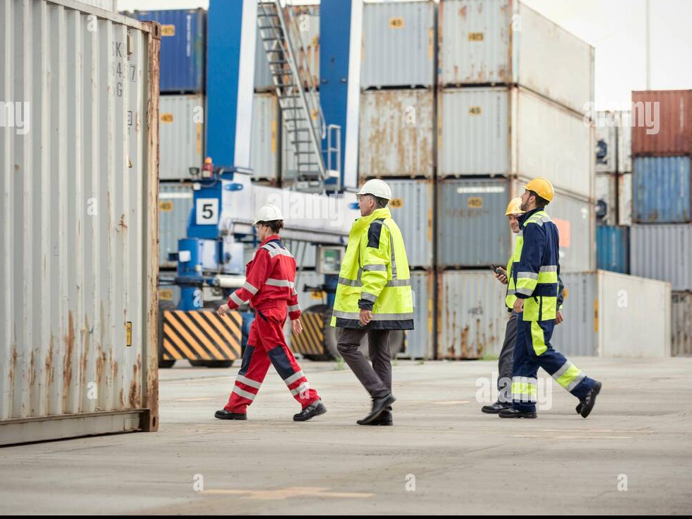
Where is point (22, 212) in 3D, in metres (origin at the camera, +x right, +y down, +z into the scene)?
(-2.17, -0.32, 9.02)

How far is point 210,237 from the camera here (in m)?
21.7

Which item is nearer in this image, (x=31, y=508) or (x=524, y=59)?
(x=31, y=508)

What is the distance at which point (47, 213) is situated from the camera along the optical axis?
9.24 meters

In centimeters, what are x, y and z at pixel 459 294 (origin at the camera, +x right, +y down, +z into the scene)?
(269, 83, 3209)

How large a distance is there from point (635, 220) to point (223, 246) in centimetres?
2619

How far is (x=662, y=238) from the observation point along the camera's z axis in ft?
148

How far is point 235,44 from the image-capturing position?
2183 centimetres

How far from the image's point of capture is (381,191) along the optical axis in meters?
10.9

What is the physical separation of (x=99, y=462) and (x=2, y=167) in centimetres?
214

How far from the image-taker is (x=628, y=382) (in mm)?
18871

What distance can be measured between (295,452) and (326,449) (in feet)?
0.93

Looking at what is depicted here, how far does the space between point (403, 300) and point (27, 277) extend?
3.12 m

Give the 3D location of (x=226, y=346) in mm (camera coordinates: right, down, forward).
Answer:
(-2033, 1486, 23004)

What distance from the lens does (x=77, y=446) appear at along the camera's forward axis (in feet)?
29.9

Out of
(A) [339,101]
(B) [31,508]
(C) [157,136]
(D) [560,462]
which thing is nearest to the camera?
(B) [31,508]

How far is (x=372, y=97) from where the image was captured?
3245 centimetres

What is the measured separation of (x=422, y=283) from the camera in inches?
1273

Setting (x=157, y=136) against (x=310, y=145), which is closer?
(x=157, y=136)

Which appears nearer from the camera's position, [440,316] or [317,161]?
[317,161]

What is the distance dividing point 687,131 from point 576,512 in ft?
133

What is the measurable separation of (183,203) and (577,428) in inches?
882

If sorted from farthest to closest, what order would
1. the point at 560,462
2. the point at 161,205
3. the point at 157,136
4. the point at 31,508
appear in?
the point at 161,205 > the point at 157,136 > the point at 560,462 > the point at 31,508
